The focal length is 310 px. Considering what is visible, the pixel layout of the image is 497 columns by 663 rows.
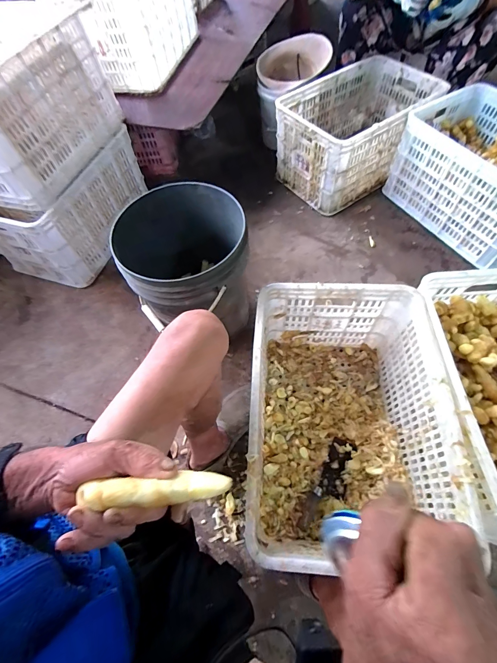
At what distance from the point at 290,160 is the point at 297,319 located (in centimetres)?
75.5

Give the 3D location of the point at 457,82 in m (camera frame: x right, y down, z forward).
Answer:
(0.765, -0.914, 1.131)

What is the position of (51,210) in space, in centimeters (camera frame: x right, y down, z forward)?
(-56.5, -34.8, 88.5)

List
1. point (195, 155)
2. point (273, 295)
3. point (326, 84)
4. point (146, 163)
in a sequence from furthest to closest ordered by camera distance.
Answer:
point (195, 155) > point (146, 163) > point (326, 84) > point (273, 295)

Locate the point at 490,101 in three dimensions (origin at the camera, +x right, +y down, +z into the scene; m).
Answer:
(0.858, -0.815, 1.093)

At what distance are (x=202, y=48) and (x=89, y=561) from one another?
5.795ft

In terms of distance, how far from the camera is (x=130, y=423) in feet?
1.372

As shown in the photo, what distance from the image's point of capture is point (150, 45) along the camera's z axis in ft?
3.550

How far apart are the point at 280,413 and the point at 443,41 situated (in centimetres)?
149.2

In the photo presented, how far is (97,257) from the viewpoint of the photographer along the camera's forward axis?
1.117 meters

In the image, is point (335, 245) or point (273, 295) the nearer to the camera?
point (273, 295)

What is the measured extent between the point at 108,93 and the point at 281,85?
0.662 metres

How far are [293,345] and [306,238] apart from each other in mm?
471

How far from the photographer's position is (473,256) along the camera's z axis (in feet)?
3.427

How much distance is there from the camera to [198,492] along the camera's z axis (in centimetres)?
28.8

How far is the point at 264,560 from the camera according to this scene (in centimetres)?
45.5

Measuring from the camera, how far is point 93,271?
110.5 centimetres

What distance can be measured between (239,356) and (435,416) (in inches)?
20.72

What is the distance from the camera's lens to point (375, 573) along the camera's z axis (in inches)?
7.07

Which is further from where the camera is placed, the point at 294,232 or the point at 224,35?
the point at 224,35

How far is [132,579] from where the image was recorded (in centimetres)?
36.3

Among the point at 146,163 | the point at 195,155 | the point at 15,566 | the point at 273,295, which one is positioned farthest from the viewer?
the point at 195,155

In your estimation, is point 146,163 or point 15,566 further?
point 146,163
